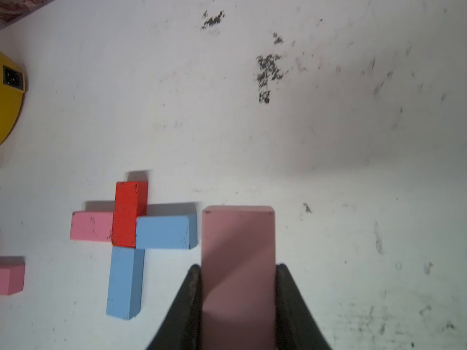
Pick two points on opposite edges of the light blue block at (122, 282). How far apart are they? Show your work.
Actual size: about 3.2 cm
Edge pixels: (109, 282), (141, 284)
Apparent size = sqrt((141 - 109)^2 + (284 - 282)^2) = 32 px
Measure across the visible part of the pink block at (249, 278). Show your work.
Actual size: about 2.7 cm
Edge pixels: (202, 278), (275, 278)
Apparent size = 275 - 202 = 73 px
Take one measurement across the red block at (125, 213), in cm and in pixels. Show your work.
Actual size: about 3.3 cm
Edge pixels: (114, 212), (144, 215)
Apparent size = sqrt((144 - 114)^2 + (215 - 212)^2) = 30 px
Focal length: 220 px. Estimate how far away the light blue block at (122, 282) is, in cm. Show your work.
Distance = focal length * actual size / apparent size = 220 * 3.2 / 32 = 22.0 cm
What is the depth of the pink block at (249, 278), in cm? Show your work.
Distance = focal length * actual size / apparent size = 220 * 2.7 / 73 = 8.1 cm
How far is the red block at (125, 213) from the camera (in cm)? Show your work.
Distance = focal length * actual size / apparent size = 220 * 3.3 / 30 = 24.2 cm
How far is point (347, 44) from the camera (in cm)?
19.9
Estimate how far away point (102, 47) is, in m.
0.301
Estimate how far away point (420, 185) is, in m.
0.166
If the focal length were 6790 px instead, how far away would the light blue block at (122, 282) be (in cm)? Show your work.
Distance = focal length * actual size / apparent size = 6790 * 3.2 / 32 = 679.0 cm
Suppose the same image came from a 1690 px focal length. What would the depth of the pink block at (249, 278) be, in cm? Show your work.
Distance = focal length * actual size / apparent size = 1690 * 2.7 / 73 = 62.5 cm
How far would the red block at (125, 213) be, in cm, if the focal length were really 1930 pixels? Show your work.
Distance = focal length * actual size / apparent size = 1930 * 3.3 / 30 = 212.3 cm
